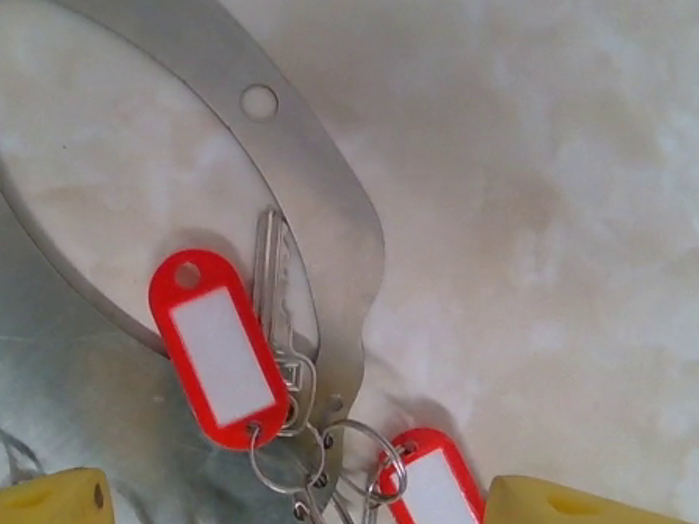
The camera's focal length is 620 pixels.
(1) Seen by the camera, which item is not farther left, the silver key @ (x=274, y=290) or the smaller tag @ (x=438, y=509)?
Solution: the smaller tag
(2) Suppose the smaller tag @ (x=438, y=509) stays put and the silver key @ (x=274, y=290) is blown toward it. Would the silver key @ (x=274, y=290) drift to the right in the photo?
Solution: yes
